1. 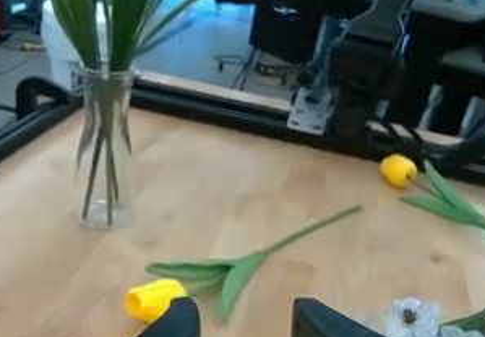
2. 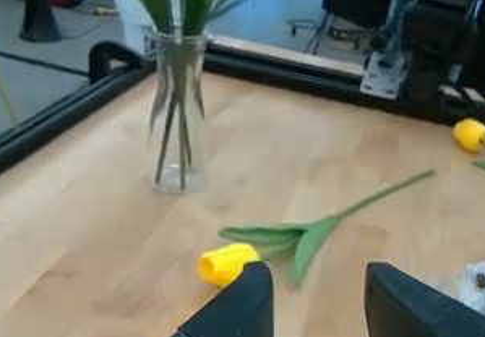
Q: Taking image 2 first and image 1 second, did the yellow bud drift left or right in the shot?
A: Left.
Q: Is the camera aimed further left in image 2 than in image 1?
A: Yes.
